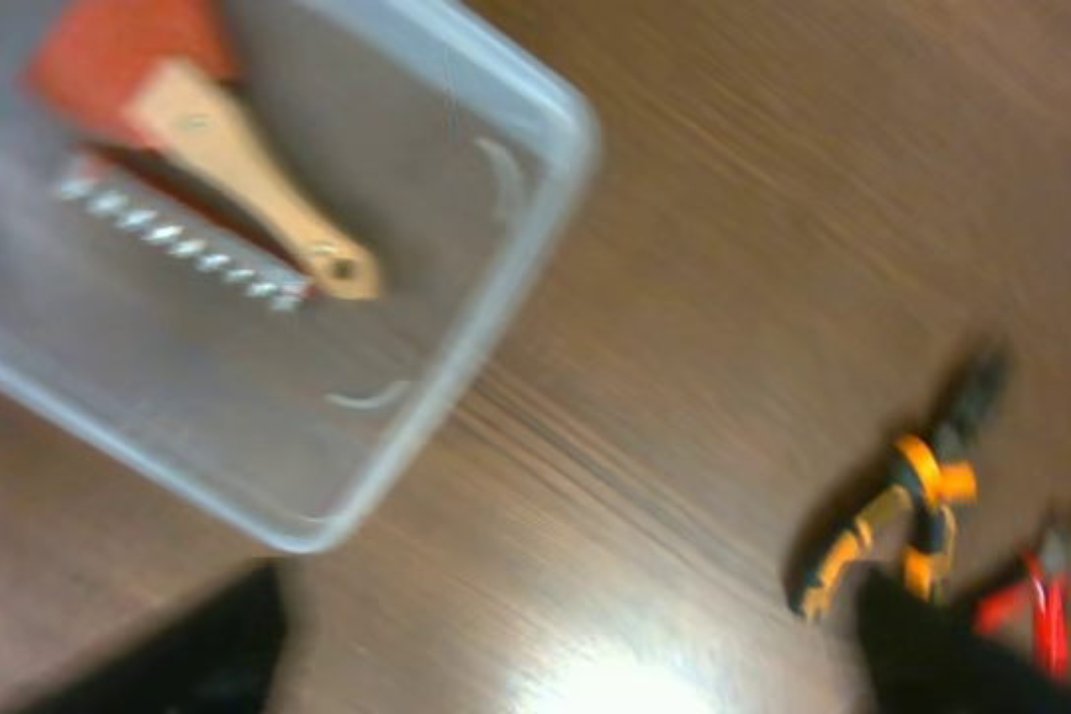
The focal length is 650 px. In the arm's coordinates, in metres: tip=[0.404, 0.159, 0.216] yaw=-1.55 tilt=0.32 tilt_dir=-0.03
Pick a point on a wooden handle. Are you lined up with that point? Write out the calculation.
Wooden handle: pixel (193, 121)
Where the gripper would land: (557, 375)
Gap right in the picture: about -0.164 m
Gap up in the picture: about 0.115 m
Picture right, in the arm's axes = (cos(yaw), sin(yaw)) = (cos(-1.55), sin(-1.55)) = (0.021, -1.000)
Picture up, in the arm's axes = (-sin(yaw), cos(yaw)) = (1.000, 0.021)
Move = gap right * picture right + gap up * picture up = -0.164 * (0.021, -1.000) + 0.115 * (1.000, 0.021) = (0.112, 0.166) m
Target = tip + move = (0.404, 0.159) + (0.112, 0.166) = (0.516, 0.325) m
Distance to move = sqrt(0.112^2 + 0.166^2) = 0.200 m
Lined up (within 0.02 m)? 0.200 >= 0.02, so no
